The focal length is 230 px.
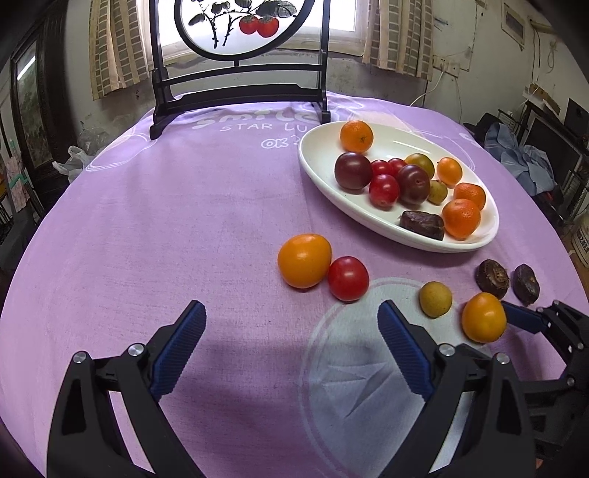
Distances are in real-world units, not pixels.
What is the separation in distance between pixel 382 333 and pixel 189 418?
12.3 centimetres

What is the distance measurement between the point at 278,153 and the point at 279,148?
15 mm

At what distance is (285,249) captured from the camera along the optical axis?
0.487 feet

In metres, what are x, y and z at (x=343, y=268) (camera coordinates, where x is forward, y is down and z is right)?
(0.144, 0.017, 0.034)

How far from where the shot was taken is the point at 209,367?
0.12m

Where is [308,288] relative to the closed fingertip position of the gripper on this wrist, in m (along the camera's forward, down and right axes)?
(0.029, -0.002, 0.012)

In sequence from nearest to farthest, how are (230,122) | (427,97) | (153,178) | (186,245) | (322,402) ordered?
(322,402) < (186,245) < (153,178) < (230,122) < (427,97)

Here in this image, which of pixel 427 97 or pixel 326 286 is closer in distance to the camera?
pixel 326 286

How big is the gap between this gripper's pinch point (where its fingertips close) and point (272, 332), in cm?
2.7

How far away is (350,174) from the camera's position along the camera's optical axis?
20.2 centimetres

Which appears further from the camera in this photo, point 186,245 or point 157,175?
point 157,175

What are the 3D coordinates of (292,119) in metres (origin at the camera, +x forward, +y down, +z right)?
(0.367, -0.222, 0.003)

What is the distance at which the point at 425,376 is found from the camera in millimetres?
58

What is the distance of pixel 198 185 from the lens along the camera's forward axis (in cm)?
23.7

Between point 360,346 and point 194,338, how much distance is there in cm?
10.1

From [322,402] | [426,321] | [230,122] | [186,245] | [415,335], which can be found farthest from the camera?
[230,122]

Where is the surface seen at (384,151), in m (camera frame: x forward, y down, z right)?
(0.293, -0.134, 0.137)

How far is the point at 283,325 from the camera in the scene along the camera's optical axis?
141 mm

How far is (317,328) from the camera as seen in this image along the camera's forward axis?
0.459 feet

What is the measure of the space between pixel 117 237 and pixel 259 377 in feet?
0.63

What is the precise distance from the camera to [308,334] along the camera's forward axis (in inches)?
5.40

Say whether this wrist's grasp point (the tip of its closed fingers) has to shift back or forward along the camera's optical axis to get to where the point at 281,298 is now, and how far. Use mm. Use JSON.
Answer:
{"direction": "forward", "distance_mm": 23}

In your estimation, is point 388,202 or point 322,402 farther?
point 388,202

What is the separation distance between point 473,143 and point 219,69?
23.00 inches

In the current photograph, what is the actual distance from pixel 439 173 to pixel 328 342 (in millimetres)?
263

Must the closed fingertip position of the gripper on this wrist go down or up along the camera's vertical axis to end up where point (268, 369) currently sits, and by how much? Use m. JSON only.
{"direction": "down", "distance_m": 0.042}

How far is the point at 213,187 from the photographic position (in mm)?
234
